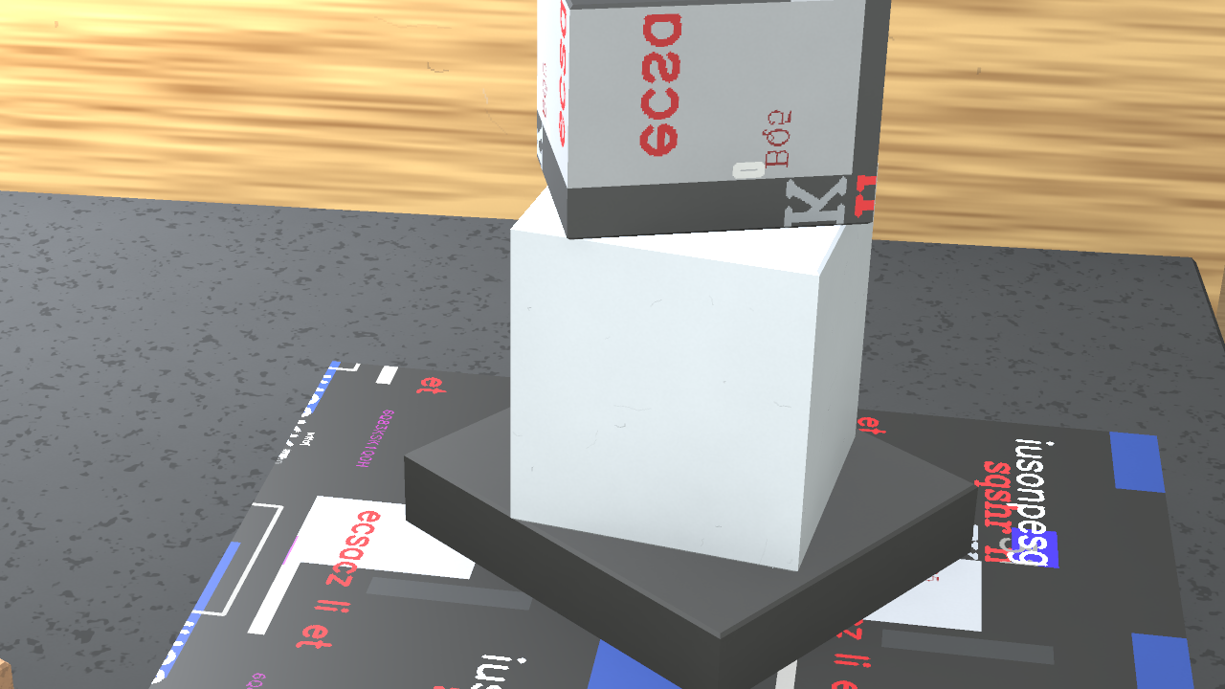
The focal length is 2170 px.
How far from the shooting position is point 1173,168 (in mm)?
759

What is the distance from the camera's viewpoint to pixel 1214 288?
779mm

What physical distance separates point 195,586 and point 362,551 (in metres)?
0.060

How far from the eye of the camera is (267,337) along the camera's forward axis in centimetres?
70.4

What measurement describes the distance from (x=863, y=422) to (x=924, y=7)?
193 millimetres

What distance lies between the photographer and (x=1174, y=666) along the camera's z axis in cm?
50.9

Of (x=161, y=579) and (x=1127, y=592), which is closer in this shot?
(x=1127, y=592)

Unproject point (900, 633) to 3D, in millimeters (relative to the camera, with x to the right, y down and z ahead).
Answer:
(69, 69, 519)

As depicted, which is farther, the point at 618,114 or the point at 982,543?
the point at 982,543

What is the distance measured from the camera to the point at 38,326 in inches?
27.85

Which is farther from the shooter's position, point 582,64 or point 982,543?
point 982,543

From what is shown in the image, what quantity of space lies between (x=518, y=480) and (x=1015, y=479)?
0.147 metres

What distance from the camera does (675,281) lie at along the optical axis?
0.478m

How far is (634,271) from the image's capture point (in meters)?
0.480

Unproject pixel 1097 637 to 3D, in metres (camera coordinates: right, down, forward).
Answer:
(0.116, 0.070, 0.519)

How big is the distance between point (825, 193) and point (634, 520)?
9.0 centimetres

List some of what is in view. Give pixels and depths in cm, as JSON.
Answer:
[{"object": "box", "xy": [684, 382], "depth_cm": 48.8}]

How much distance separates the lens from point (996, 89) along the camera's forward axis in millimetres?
751
